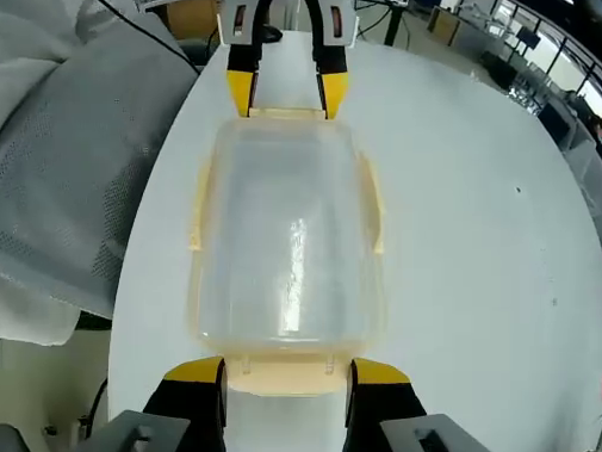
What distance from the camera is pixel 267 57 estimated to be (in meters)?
0.42

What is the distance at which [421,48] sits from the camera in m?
2.40

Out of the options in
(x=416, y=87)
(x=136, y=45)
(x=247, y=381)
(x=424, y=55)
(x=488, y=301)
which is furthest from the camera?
(x=424, y=55)

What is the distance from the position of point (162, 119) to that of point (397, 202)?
0.35 m

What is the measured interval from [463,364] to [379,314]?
119mm

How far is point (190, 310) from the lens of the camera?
193 millimetres

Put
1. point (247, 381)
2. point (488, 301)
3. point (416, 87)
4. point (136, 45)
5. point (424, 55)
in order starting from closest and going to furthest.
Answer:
point (247, 381), point (488, 301), point (136, 45), point (416, 87), point (424, 55)

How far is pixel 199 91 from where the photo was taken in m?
0.35

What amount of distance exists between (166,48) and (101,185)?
290 millimetres

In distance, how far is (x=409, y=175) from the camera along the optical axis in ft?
0.98

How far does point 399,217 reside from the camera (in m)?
0.27

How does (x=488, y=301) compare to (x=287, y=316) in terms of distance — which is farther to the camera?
(x=488, y=301)

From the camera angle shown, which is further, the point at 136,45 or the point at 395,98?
the point at 395,98

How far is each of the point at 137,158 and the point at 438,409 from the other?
45.9 cm

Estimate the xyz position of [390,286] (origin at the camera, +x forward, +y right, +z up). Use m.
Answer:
(0.227, 0.087, -0.058)

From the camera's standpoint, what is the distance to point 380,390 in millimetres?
73

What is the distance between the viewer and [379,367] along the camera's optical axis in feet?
0.30

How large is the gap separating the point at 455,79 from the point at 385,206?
1.905 feet

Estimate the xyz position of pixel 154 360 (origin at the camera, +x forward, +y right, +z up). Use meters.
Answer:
(0.170, -0.127, -0.118)

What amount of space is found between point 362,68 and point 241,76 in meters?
0.38

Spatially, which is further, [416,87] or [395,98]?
[416,87]

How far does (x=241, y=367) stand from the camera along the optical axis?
0.341 feet

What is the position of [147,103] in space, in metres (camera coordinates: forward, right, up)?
(0.290, -0.224, 0.187)
